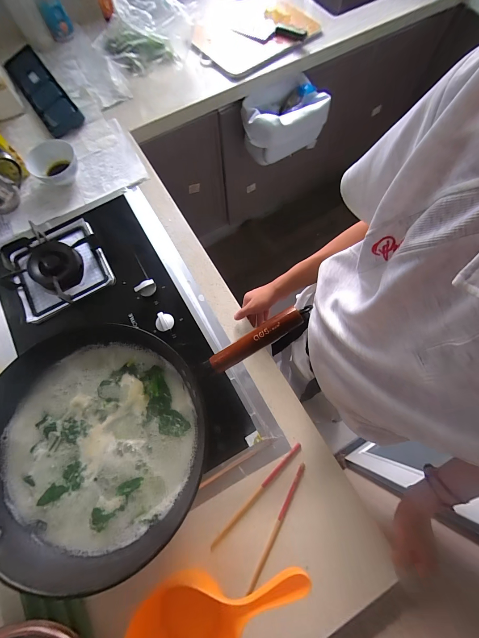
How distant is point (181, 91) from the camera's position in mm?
857

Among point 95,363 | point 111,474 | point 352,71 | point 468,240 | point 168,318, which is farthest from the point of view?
point 352,71

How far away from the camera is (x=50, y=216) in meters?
0.717

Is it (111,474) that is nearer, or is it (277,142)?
(111,474)

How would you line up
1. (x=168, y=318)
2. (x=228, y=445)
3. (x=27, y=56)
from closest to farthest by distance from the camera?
(x=228, y=445) < (x=168, y=318) < (x=27, y=56)

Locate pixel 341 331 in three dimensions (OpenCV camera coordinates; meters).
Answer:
(0.143, 0.017, 0.379)

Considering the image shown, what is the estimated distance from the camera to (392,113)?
1.446 meters

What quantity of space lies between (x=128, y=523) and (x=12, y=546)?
0.497 ft

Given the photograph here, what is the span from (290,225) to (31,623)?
5.935ft

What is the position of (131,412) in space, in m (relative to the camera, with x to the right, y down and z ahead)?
(-0.182, 0.157, 0.453)

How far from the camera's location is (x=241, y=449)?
52.9cm

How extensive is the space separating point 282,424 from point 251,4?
152.7cm

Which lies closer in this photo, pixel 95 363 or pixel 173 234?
pixel 95 363

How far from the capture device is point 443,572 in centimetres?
51.8

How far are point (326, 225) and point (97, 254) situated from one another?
148.1cm

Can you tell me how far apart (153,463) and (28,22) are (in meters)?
1.306

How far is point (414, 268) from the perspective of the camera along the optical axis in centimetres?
23.6

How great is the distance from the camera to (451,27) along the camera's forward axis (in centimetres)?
116.3

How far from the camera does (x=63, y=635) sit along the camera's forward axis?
42.3 cm

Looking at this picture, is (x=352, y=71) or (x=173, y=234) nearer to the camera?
(x=173, y=234)

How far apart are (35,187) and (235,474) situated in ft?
2.886

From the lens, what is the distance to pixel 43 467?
1.382 feet

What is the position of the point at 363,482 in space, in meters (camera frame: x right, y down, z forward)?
(0.490, 0.647, 1.062)
